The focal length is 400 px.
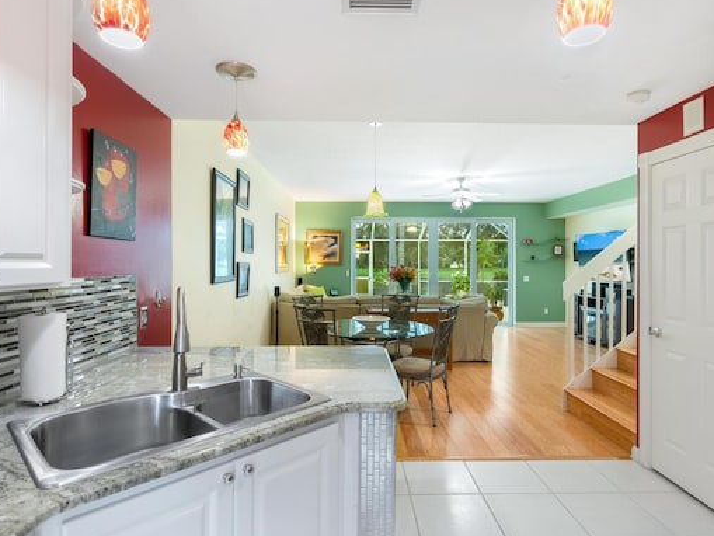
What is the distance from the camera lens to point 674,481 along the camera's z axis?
2481 millimetres

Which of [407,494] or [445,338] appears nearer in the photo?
[407,494]

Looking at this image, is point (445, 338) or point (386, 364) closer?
point (386, 364)

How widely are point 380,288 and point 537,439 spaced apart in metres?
5.77

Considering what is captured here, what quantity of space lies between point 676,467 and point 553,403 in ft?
4.59

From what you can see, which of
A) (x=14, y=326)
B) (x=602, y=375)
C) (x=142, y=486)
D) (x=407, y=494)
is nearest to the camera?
(x=142, y=486)

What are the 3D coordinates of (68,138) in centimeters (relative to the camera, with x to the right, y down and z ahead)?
(-91, -41, 126)

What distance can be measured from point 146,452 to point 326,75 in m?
1.85

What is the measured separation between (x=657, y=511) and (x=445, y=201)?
6.82m

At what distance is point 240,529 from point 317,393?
1.55 feet

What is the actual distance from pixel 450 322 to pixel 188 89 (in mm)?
2575

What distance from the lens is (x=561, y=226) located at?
8485 millimetres

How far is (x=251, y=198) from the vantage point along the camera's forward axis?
16.7ft

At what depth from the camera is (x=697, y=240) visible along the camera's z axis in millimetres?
2277

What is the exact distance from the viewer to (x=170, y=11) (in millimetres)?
1545

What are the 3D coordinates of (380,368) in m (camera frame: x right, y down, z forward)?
(0.11, 0.46, 1.87)

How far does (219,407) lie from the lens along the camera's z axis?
64.0 inches

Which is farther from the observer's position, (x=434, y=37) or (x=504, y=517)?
(x=504, y=517)

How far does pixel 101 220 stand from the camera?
196cm

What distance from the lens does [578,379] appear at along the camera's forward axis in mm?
3698

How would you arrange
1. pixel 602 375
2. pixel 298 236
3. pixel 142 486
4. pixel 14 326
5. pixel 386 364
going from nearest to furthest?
pixel 142 486, pixel 14 326, pixel 386 364, pixel 602 375, pixel 298 236

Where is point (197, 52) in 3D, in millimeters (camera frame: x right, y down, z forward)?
(-748, -1010, 1856)

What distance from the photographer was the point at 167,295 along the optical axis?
2.73m
